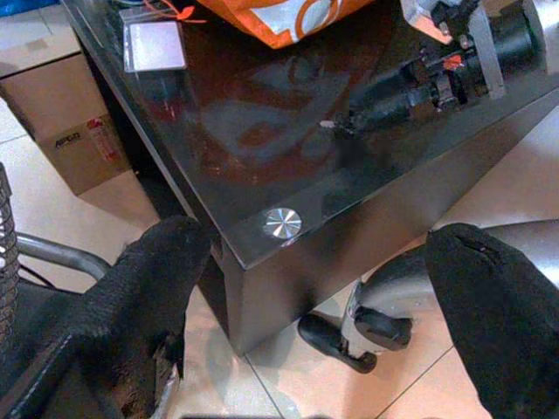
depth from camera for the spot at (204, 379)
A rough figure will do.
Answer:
69 cm from the camera.
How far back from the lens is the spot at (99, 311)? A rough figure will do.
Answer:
6 cm.
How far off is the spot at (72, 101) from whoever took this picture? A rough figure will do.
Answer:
Roughly 72 cm from the viewpoint.
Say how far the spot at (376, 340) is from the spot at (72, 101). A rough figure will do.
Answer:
roughly 72 cm
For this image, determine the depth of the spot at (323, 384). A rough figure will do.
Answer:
I'd say 71 cm.
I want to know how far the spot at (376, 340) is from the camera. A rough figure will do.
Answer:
50 cm.
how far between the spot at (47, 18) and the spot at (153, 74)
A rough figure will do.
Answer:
Best guess: 109 cm.
